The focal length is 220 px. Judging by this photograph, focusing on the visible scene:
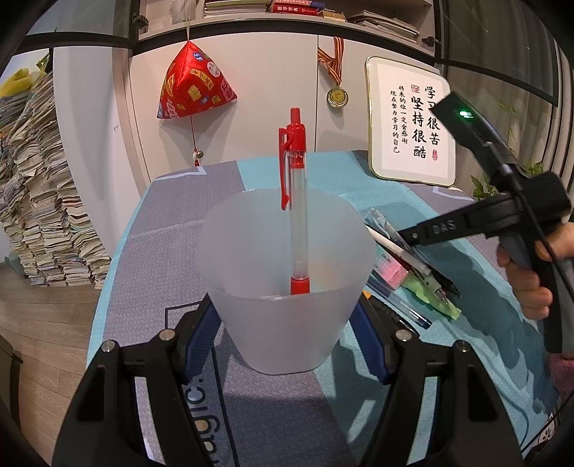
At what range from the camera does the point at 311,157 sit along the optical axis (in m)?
0.416

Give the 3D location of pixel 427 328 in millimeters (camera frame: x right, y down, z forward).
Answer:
(113, 76, 141)

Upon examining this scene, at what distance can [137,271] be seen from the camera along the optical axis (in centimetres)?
18.3

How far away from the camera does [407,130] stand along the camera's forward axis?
31.9 cm

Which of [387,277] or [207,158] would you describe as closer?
[387,277]

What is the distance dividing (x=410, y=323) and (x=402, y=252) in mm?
65

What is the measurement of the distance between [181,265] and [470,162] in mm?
950

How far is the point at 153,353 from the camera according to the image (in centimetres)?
6.0

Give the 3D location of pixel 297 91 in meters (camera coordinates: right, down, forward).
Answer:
(0.025, -0.396, 0.518)

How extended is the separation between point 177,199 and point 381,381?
0.317m

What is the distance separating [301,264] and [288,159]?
5.4 cm

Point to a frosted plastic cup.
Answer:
(282, 280)

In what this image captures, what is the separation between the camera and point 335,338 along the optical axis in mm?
111

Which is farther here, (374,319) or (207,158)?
(207,158)

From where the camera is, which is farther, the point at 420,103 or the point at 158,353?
the point at 420,103

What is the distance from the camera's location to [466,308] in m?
0.150

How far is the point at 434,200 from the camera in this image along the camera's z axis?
0.983 feet

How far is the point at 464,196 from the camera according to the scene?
1.044 feet
